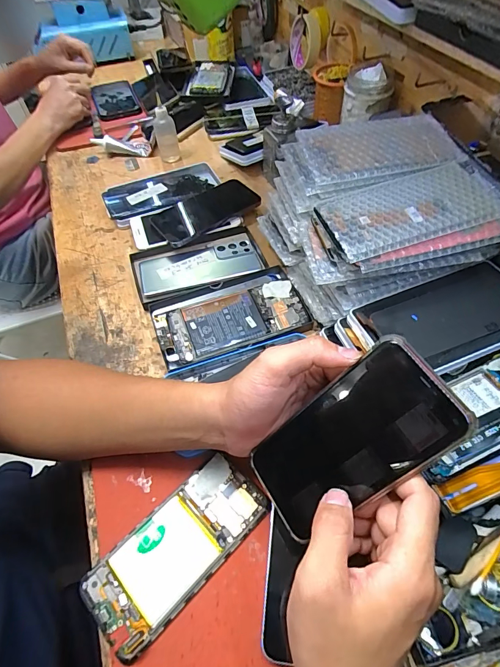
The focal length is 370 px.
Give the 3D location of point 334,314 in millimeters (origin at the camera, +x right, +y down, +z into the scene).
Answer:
(93, -21, 408)

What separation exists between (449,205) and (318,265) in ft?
0.451

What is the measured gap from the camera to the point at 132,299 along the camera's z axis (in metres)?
0.490

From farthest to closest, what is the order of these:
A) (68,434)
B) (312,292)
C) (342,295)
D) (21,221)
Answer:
(21,221) → (312,292) → (342,295) → (68,434)

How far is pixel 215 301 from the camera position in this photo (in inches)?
17.53

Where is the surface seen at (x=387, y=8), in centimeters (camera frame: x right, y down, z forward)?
(17.7, -41.8, 47.5)

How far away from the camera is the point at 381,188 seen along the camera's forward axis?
380 mm

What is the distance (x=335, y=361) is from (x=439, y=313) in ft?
0.656

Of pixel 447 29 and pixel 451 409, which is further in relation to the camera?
pixel 447 29

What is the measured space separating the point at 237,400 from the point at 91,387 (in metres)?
0.147

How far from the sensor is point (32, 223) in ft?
2.722

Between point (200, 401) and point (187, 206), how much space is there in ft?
1.249

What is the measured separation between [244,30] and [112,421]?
3.679ft

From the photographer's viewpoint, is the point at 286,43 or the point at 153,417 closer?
the point at 153,417

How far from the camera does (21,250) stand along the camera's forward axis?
0.816m

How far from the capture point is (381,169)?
396mm

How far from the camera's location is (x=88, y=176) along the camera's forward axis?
68.7 cm

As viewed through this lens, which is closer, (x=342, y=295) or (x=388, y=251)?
(x=388, y=251)

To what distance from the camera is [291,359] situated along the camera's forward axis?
0.250m

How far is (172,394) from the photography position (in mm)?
300

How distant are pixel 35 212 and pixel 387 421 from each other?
888 mm

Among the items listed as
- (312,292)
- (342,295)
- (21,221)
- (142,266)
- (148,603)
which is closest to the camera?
(148,603)

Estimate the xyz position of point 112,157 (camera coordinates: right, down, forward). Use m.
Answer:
(-0.267, -0.342, 0.717)
